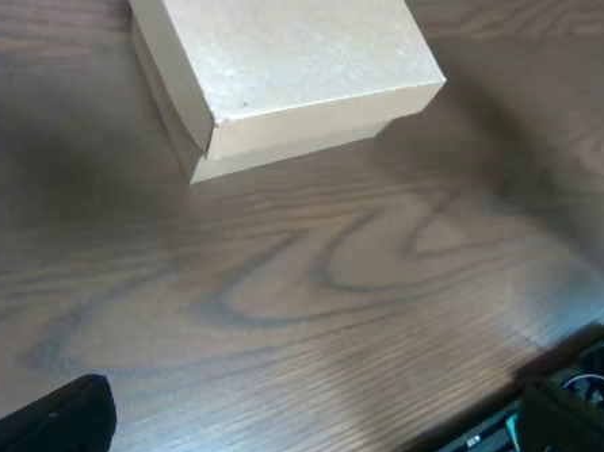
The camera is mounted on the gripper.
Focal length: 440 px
> Which way is the box seen at <283, 76> from the gripper, left or right?
The box seen at <283, 76>? left.
> Along the approach direction, how far is the box seen at <283, 76> past the fingertips?
Around 23 cm forward.
